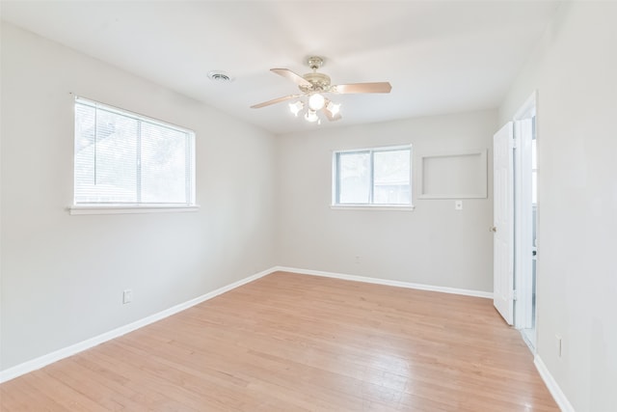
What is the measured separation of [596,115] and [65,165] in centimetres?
348

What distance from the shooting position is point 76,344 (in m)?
2.26

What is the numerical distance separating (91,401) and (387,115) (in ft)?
13.6

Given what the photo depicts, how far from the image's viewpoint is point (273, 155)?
16.1 ft

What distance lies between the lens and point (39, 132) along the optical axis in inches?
81.2

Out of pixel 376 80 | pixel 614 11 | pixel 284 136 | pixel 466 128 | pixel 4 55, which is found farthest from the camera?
pixel 284 136

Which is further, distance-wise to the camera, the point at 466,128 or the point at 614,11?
the point at 466,128

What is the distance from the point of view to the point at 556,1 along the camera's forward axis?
1.67m

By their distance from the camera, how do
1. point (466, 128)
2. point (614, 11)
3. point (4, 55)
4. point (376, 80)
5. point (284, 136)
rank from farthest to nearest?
point (284, 136) > point (466, 128) > point (376, 80) > point (4, 55) > point (614, 11)

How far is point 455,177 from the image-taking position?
3807 millimetres

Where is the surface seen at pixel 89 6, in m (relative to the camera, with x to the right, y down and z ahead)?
(-1.40, -1.27, 1.75)

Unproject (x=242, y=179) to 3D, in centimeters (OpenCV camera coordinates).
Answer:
(-100, -40, 418)

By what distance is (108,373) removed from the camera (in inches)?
78.0

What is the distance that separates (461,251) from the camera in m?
3.72

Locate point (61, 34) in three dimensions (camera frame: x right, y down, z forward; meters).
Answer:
(-1.84, -1.28, 2.04)

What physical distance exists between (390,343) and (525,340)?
1213 mm

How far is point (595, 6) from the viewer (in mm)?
1346

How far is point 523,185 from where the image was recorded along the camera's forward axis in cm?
260

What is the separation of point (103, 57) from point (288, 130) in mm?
2816

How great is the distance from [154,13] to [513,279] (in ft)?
12.3

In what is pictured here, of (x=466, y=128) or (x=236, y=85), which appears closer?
(x=236, y=85)

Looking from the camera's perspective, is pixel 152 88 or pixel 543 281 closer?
pixel 543 281

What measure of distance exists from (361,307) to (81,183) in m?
3.06
